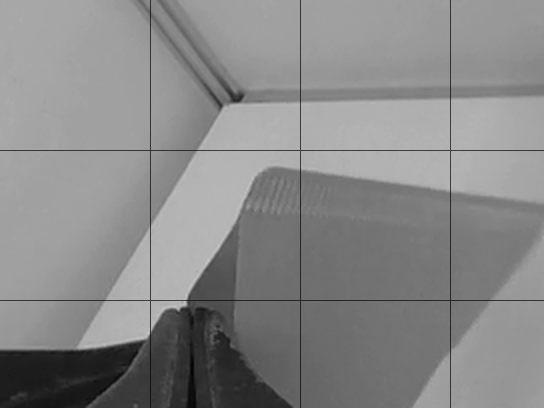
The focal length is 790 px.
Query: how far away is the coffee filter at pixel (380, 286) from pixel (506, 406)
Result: Approx. 45.1 cm.
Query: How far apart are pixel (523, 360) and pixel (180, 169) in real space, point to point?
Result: Approx. 54.3 cm.
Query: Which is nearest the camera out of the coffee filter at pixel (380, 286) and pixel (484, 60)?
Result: The coffee filter at pixel (380, 286).
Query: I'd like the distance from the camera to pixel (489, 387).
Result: Approx. 58.4 cm.
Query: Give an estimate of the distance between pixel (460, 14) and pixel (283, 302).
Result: Approx. 63.5 cm.
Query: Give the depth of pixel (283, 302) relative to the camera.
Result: Approx. 16.1 cm.
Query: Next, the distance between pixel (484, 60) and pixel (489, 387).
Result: Approx. 33.5 cm.
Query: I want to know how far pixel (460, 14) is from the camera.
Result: Approx. 74.2 cm.
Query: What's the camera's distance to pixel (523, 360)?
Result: Approx. 58.4 cm.
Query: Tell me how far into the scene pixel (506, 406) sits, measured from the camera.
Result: Approx. 56.8 cm.
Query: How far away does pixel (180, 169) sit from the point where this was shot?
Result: Approx. 100.7 cm.
